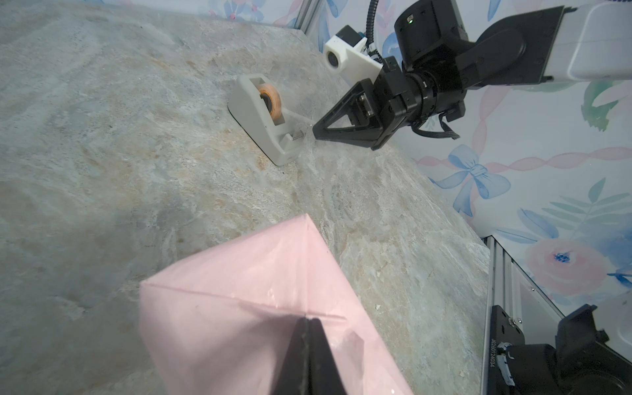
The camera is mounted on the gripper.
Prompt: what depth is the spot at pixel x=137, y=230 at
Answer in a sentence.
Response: From the lens, the spot at pixel x=137, y=230 is about 200 millimetres away.

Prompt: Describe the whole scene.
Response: A mottled grey tabletop holds a light-coloured tape dispenser and a pink item that looks like folded or wrapped paper. A black and white robot arm reaches in from the upper right, and the dark tips of another gripper show at the bottom edge. Behind the table is a pale backdrop decorated with pastel flowers, ribbons and bows.

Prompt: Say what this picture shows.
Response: A robot arm with a black gripper reaches over a grey stone-look surface toward a tape dispenser, with a pale pink item in the foreground.

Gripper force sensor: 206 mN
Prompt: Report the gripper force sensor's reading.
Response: The gripper force sensor reads 206 mN.

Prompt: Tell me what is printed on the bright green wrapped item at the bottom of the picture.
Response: The wrapped-looking item at the bottom is pale pink, not bright green, and no print is visible on it.

